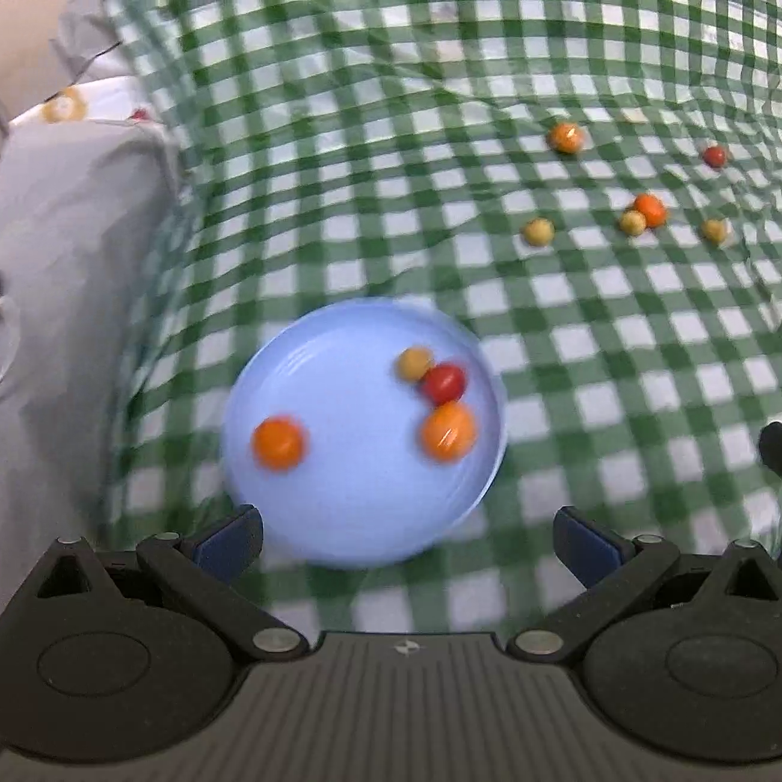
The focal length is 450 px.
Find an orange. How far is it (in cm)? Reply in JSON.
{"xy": [277, 438], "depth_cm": 29.1}
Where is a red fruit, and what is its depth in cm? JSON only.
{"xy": [444, 384], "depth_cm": 31.0}
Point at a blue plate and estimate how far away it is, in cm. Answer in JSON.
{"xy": [364, 500], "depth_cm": 29.7}
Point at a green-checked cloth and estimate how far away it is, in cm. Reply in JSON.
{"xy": [364, 148], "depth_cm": 48.0}
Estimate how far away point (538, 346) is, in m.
0.35
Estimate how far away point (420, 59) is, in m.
0.45
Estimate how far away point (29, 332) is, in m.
0.23
